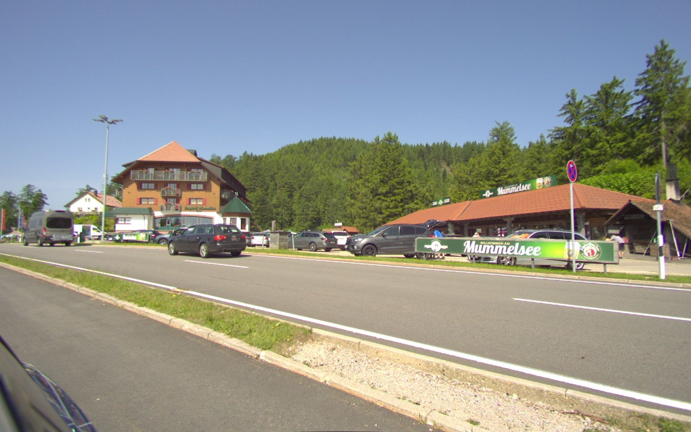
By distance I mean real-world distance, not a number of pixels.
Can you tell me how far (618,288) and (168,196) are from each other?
72.7 metres

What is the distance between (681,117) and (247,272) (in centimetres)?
6330

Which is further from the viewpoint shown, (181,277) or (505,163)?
(505,163)

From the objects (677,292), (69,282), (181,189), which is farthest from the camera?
(181,189)

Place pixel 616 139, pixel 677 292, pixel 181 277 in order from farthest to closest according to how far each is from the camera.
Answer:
pixel 616 139
pixel 181 277
pixel 677 292

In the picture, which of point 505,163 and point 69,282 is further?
point 505,163

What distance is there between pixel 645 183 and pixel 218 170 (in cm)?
6620

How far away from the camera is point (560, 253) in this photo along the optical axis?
34.1ft

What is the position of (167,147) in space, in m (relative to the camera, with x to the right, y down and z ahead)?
(-34.09, -12.99, 70.95)

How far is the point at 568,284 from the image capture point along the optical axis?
8270 mm

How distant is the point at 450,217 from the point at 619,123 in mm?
35461

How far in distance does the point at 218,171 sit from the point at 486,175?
52.7 meters

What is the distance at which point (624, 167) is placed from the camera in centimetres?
3801

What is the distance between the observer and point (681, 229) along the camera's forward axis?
22805 mm

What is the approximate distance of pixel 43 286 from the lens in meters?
8.30

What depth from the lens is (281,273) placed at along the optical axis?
10132 mm

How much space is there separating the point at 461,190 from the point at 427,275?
68809mm

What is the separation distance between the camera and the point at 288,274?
10048mm

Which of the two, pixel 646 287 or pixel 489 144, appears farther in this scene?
pixel 489 144

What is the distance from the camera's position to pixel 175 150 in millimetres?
70714

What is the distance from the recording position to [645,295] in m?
6.83

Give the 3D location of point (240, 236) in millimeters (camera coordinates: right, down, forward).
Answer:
(-4078, 854, 14639)

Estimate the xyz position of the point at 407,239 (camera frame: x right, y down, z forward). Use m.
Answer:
(3.15, 1.16, 16.91)
